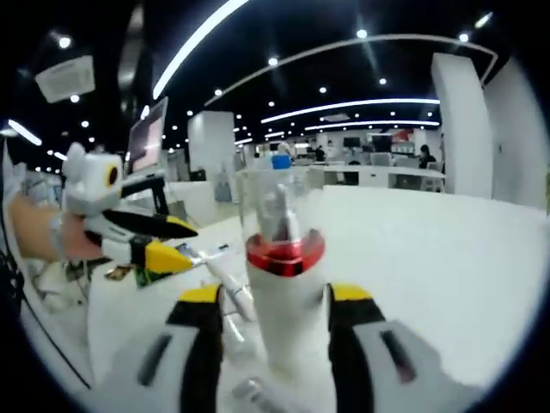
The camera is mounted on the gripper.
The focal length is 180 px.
The depth of the point at (211, 66) is 7.9 feet.
The real-world distance between the point at (211, 66) and the point at (363, 115) is approximately 14.5 feet.
Measured point to point, the point at (364, 142) and the point at (398, 146) are 3.5 feet apart.
Looking at the point at (276, 79) and the point at (258, 151), the one further back is the point at (258, 151).
The 3D distance between the point at (276, 79) and the point at (258, 151) comes to 7.8 feet.
The estimated depth of the point at (398, 146) from the camera is 13.7 feet.
